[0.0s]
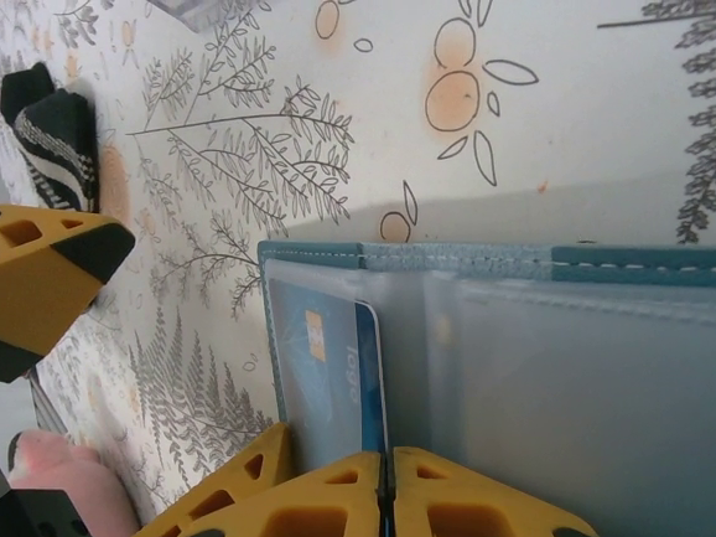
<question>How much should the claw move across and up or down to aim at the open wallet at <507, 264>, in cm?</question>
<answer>right by 2.1 cm, up by 4.0 cm</answer>
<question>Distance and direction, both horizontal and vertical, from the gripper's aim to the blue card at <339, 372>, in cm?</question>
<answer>left by 1.1 cm, up by 0.6 cm</answer>
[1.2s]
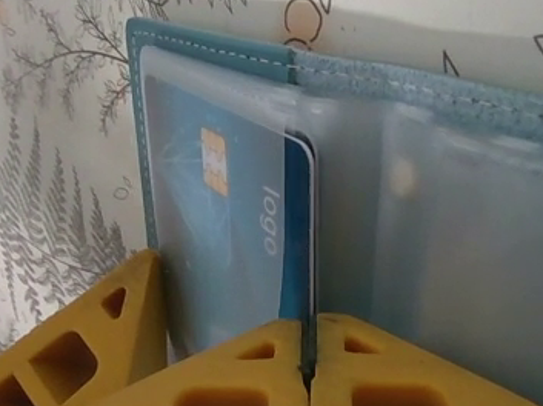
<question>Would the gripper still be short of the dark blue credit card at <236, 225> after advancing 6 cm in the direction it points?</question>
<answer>nope</answer>
